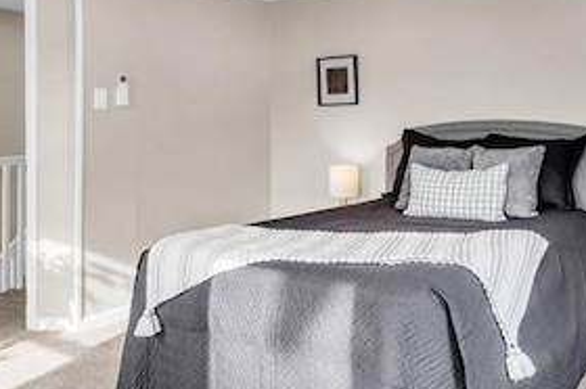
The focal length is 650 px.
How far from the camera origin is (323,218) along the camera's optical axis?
11.0ft

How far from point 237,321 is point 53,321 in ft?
7.06

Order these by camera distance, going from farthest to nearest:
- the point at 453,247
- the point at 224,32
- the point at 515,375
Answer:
1. the point at 224,32
2. the point at 453,247
3. the point at 515,375

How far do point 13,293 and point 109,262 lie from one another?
1.38m

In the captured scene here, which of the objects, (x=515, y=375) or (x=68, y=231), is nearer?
(x=515, y=375)

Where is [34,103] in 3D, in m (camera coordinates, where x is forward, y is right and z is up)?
(4.14, -1.50, 0.56)

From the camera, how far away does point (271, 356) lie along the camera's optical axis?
7.82 ft

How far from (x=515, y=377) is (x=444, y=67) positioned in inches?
99.9

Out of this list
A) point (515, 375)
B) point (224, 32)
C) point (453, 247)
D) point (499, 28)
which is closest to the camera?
point (515, 375)

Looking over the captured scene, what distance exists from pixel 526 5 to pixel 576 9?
32cm

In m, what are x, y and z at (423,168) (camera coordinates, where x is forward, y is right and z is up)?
(3.54, 0.72, 0.14)

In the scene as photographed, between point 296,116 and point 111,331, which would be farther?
point 296,116

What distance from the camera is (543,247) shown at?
8.31 feet

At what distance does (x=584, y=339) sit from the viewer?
2.78 meters

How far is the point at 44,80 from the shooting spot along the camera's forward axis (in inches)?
162

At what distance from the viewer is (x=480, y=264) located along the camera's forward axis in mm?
2181

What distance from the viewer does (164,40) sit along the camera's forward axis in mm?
4492

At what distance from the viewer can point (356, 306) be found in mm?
2135

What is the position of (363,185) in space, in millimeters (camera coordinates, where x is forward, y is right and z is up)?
(4656, 511, 73)

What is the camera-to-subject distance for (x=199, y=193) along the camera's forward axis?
4772mm

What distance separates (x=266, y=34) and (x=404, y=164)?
182cm

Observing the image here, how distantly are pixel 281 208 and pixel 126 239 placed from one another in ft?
4.29

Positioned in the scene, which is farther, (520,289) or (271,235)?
(271,235)
